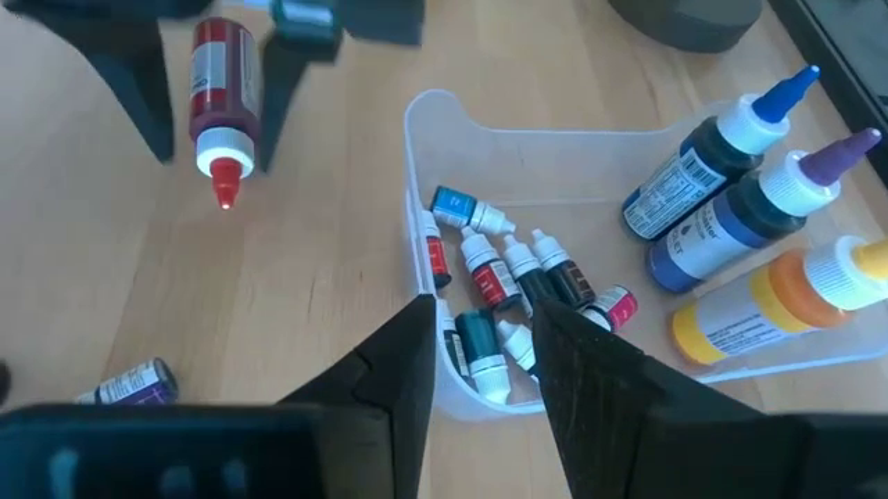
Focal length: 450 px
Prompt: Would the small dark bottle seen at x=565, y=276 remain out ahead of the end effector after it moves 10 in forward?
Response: nope

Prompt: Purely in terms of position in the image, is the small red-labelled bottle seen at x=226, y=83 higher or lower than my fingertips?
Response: higher

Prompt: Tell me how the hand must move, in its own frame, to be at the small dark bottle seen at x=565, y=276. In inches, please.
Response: right 2.1 in / down 1.6 in / forward 4.8 in

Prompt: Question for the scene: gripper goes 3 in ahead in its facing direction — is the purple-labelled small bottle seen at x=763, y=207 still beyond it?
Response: yep

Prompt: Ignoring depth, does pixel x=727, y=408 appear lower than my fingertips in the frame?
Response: yep

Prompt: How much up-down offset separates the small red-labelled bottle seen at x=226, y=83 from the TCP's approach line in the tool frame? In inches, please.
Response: up 2.2 in

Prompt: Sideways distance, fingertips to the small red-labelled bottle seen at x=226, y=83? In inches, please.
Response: left 5.0 in

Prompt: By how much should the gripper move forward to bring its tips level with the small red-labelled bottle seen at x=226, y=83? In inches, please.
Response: 6.3 in

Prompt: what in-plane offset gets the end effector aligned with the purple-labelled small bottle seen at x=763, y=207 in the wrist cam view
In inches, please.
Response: right 5.4 in / up 0.1 in

